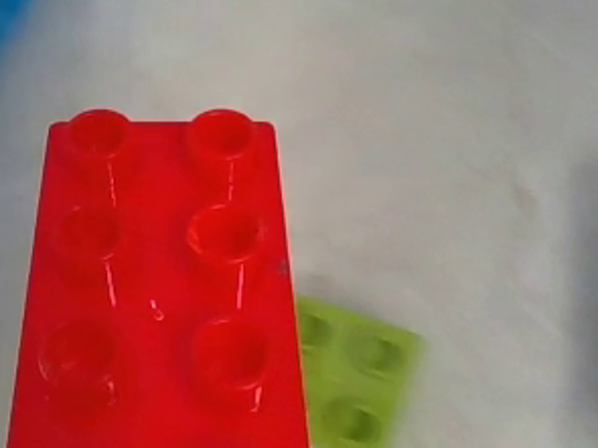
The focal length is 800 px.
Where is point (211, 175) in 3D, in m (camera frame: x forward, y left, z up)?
(0.103, 0.011, 0.006)

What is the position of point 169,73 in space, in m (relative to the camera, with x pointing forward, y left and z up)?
(0.226, 0.037, 0.043)

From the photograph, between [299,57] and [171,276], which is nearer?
[171,276]

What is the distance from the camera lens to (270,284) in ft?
0.311

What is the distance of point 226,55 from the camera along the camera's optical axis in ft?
0.742

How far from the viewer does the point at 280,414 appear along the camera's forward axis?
0.085 meters

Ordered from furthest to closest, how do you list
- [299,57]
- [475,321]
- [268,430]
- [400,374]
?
1. [299,57]
2. [475,321]
3. [400,374]
4. [268,430]

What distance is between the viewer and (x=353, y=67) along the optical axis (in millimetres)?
223

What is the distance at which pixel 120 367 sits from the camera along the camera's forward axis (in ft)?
0.281

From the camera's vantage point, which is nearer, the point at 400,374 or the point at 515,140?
the point at 400,374

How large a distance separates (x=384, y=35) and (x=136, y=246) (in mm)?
146

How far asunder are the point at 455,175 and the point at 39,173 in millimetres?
113

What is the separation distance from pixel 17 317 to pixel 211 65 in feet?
0.292

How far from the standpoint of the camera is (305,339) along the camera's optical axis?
0.183 m

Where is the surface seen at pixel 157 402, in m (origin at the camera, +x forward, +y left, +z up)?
(0.084, 0.015, -0.019)

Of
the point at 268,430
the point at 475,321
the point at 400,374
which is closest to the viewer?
the point at 268,430

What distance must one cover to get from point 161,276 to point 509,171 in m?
0.139

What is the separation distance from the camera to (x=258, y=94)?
0.730ft

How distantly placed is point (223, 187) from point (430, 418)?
0.115m

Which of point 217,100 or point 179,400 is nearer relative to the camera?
point 179,400

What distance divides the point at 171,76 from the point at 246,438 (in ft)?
0.523

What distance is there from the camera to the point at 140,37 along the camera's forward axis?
0.229 metres

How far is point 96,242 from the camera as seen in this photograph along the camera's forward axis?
0.094m
